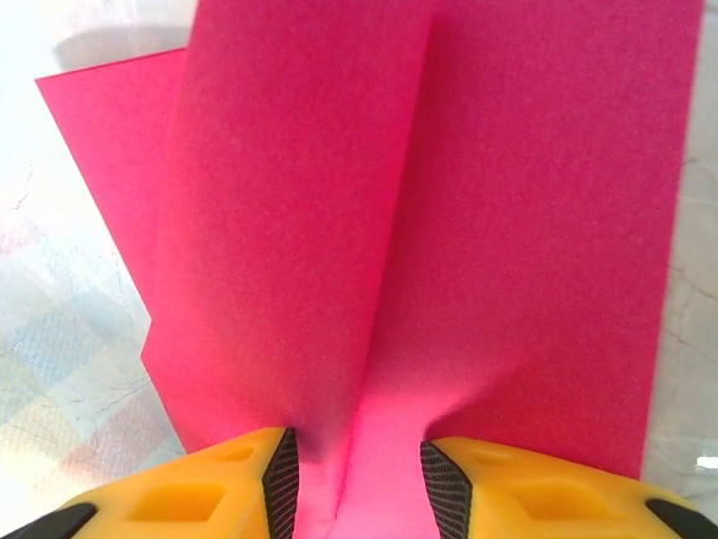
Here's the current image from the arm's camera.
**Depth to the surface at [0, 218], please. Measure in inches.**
4.7 inches

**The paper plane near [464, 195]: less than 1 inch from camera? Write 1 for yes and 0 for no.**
0

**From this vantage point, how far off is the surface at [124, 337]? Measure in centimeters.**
12.3 centimeters

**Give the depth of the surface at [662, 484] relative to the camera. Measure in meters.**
0.072 meters

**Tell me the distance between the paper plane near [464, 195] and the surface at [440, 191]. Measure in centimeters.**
0.3 centimeters

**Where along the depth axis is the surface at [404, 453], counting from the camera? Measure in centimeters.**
9.4 centimeters

